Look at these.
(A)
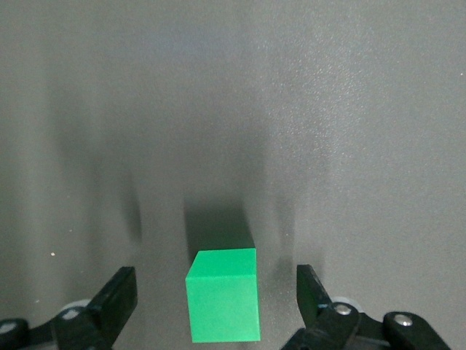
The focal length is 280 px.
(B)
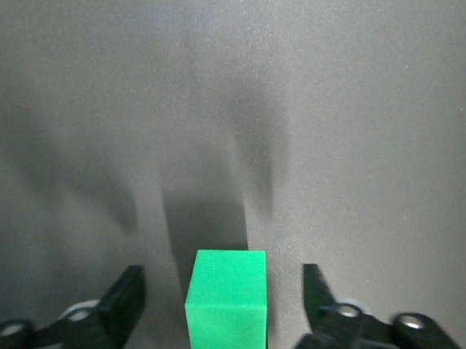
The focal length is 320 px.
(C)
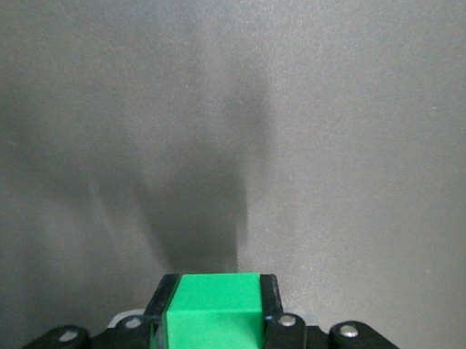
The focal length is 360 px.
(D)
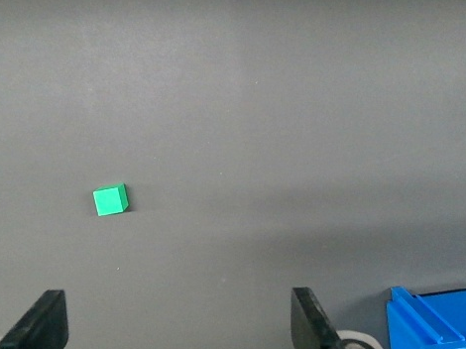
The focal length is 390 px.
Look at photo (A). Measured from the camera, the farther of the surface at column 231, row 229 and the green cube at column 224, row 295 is the surface at column 231, row 229.
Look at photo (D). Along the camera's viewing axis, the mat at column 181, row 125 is 0.544 metres out.
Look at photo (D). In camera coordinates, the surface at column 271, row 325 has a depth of 0.596 metres.
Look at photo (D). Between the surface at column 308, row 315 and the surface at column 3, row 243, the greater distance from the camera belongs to the surface at column 3, row 243.
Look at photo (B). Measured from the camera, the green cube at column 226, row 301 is 0.125 metres away.
